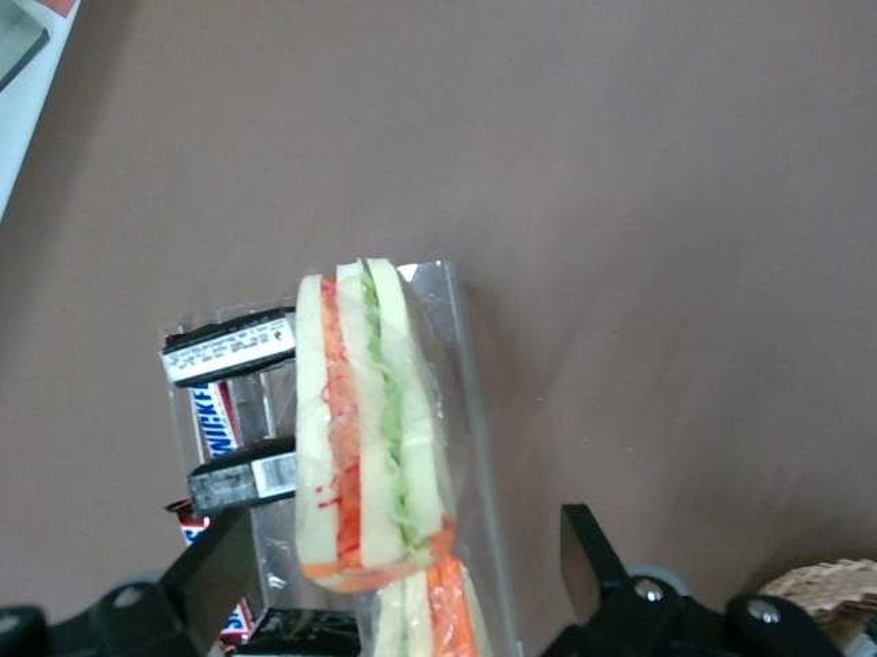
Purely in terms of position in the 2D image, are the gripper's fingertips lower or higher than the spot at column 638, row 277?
lower

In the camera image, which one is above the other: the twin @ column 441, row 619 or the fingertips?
the fingertips

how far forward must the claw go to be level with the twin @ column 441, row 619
approx. 0.077 m

